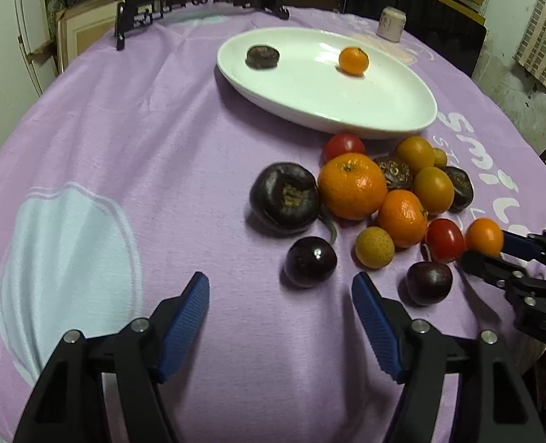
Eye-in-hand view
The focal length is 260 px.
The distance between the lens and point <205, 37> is 13.5 inches.
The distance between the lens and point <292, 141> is 8.0 inches.
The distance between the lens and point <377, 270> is 5.8 inches.
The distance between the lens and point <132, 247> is 5.3 inches.
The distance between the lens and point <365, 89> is 10.4 inches.
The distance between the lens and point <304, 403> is 4.0 inches.
